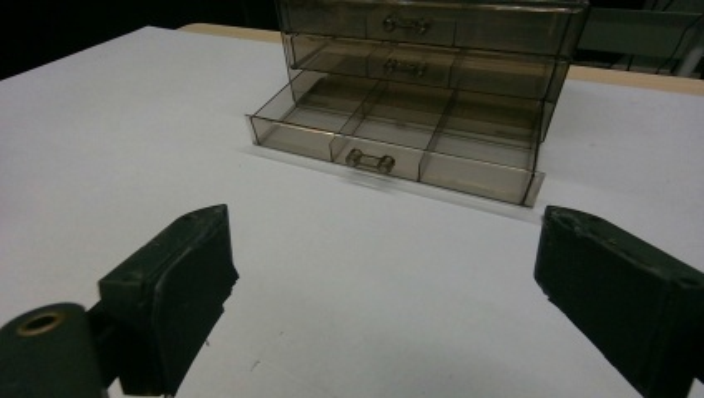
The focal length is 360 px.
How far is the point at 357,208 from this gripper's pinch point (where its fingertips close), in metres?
0.139

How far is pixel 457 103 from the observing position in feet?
1.116

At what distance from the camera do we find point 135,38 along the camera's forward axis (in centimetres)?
56.6

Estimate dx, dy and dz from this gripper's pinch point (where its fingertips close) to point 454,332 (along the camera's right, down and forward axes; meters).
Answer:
(0.043, 0.061, 0.068)

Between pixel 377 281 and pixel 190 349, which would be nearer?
pixel 190 349

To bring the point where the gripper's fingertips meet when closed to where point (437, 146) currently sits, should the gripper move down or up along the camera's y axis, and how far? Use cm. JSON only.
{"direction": "up", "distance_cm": 4.9}

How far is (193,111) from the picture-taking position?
37.1cm

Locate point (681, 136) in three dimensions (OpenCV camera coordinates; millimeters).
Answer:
(267, -50, 290)

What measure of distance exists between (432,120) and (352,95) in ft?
0.296

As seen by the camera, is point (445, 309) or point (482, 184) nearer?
point (445, 309)

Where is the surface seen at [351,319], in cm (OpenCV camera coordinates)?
(0.0, 6.4, 19.0)

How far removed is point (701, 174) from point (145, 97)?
0.513 metres

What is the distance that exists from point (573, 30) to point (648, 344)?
235 mm

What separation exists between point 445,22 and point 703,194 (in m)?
0.209

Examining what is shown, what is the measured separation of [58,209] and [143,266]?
0.901 ft

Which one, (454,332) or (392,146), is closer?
(454,332)

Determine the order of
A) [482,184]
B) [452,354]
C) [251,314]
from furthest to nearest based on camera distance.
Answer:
[482,184], [251,314], [452,354]

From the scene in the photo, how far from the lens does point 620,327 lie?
0.233 feet

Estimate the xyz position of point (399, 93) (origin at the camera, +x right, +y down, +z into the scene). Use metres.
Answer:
(0.048, -0.104, 0.359)

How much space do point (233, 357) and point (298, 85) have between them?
0.257 meters

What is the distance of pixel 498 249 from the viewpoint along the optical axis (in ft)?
0.714

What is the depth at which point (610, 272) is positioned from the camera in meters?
0.072

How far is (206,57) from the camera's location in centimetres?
48.7

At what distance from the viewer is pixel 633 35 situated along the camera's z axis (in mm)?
1181

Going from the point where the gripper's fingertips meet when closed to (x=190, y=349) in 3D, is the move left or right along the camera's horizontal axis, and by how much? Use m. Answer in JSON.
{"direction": "left", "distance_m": 0.041}

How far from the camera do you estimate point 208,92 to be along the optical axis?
40.4 cm

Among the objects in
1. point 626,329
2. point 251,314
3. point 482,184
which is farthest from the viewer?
point 482,184
